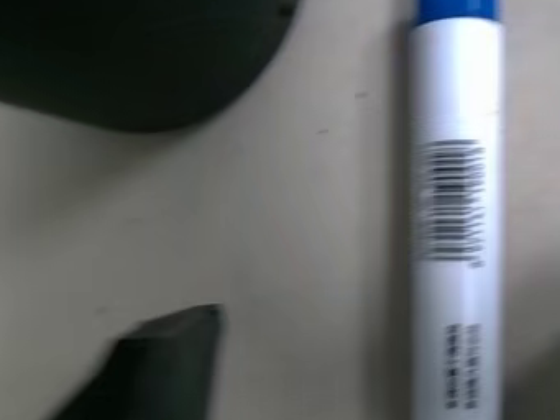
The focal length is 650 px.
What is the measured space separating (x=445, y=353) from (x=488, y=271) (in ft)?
0.047

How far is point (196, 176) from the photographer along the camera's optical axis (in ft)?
0.405

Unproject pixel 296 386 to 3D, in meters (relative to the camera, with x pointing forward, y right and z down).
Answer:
(0.116, 0.003, 0.032)

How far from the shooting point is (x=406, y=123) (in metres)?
0.112

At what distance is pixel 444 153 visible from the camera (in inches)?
3.85

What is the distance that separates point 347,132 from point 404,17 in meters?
0.022

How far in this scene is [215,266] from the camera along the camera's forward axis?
0.121m

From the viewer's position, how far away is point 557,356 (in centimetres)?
10.3

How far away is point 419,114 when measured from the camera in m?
0.101

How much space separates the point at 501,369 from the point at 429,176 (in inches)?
1.31

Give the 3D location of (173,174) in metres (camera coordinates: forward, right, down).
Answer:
(0.125, -0.020, -0.006)

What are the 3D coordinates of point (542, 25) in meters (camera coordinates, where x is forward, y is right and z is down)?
(0.105, 0.043, -0.031)

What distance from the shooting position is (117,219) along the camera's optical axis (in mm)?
128

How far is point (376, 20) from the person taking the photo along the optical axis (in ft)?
0.380

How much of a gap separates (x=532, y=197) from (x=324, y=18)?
4.8cm

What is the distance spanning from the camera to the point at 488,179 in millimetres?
97

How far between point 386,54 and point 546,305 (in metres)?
0.051

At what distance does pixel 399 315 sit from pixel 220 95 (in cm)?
4.9
